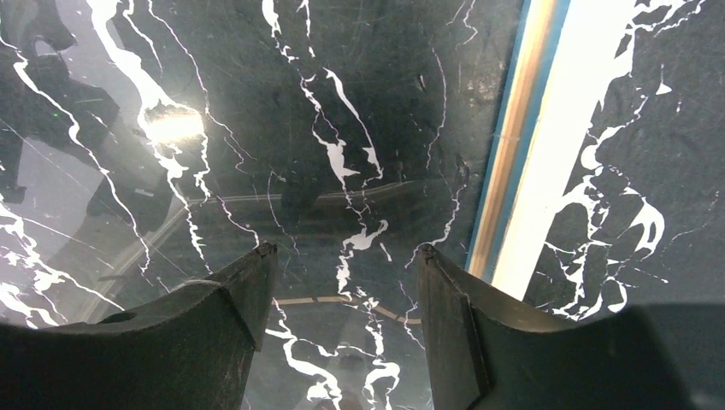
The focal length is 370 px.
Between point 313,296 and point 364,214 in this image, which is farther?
point 313,296

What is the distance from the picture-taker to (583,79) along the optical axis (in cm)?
11.6

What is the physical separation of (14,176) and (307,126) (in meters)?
0.125

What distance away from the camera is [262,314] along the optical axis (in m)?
0.129

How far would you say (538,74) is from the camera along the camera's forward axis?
0.116 meters

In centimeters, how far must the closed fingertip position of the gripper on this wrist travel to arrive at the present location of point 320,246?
1.8

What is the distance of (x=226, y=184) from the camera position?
147 millimetres

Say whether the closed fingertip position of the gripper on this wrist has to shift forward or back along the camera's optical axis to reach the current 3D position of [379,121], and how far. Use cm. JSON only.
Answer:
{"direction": "back", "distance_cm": 2.1}

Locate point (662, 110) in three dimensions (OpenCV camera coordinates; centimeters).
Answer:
(9.9, -3.2, 12.1)

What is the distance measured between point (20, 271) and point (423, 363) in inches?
8.45

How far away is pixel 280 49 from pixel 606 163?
0.120 meters

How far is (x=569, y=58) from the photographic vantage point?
113 millimetres

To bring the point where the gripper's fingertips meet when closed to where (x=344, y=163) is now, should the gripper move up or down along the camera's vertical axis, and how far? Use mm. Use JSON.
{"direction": "up", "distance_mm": 35}

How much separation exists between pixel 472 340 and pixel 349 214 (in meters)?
0.084

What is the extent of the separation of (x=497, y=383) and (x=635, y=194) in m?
0.116

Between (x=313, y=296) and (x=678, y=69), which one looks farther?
(x=313, y=296)

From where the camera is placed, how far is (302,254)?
16.6 cm

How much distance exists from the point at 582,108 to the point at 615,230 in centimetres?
5.9

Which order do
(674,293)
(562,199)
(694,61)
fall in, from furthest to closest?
(674,293) > (562,199) > (694,61)

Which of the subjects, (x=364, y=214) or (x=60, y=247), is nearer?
(x=364, y=214)

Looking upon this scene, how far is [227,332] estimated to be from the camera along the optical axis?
0.096 meters

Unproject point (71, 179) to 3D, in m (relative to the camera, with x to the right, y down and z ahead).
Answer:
(-0.119, -0.012, 0.150)

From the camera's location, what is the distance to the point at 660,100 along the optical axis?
0.119 metres

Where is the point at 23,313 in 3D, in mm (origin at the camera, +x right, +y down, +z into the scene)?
(-187, 57, 202)

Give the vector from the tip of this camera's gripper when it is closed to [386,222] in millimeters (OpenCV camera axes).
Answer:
(17, -12, 4)

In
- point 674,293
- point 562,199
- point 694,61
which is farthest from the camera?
point 674,293

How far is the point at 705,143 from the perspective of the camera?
12.7 cm
